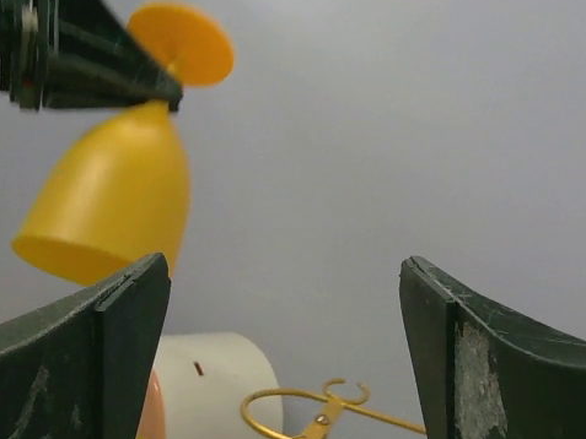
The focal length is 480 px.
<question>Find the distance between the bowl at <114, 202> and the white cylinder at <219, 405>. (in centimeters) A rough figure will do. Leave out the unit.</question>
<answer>40</answer>
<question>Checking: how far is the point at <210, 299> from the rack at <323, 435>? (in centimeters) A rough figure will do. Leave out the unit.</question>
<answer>52</answer>
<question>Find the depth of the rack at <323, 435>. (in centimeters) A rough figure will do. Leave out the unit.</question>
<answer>30</answer>
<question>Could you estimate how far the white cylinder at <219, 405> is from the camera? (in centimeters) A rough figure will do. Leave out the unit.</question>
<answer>57</answer>
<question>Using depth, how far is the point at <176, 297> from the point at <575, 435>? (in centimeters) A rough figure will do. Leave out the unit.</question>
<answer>81</answer>
